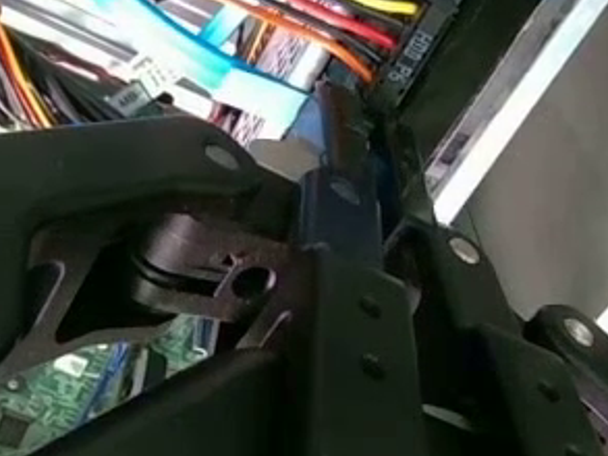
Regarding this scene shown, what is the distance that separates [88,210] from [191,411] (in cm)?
2.7

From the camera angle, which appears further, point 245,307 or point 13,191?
point 245,307

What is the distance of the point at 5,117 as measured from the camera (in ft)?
0.874

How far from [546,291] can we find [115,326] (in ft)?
0.511

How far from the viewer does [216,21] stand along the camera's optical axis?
24.9 centimetres

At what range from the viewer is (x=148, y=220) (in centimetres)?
10.6

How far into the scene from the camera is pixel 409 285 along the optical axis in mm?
125

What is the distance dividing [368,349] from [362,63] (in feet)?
0.257

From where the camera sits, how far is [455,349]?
4.29 inches

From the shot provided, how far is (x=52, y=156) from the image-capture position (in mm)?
97

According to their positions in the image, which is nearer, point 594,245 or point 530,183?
point 594,245

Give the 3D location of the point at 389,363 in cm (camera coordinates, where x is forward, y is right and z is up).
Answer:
(8.9, 0.9, -1.4)

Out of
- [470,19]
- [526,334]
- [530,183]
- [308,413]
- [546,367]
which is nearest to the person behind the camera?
[308,413]

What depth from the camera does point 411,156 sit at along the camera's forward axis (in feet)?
0.485

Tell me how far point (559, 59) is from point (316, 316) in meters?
0.090

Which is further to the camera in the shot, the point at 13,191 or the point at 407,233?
the point at 407,233

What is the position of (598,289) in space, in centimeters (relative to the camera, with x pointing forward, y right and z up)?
(21.3, 7.6, -1.6)

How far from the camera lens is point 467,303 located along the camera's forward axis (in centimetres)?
11.6

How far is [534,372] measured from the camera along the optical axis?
9.9 centimetres

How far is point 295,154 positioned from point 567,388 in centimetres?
5.9

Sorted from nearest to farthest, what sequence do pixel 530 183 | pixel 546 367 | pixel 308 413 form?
pixel 308 413
pixel 546 367
pixel 530 183

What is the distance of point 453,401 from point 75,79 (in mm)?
194

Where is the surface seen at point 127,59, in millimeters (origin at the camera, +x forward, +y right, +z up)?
(313, -68, 65)
